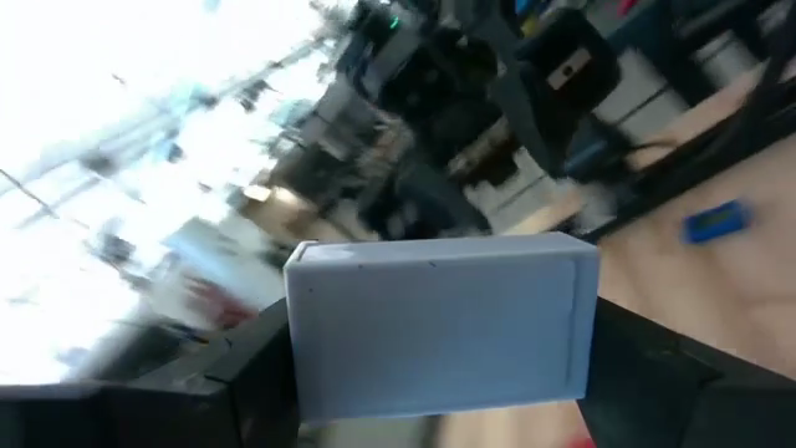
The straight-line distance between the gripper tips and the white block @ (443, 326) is 3.4 cm.
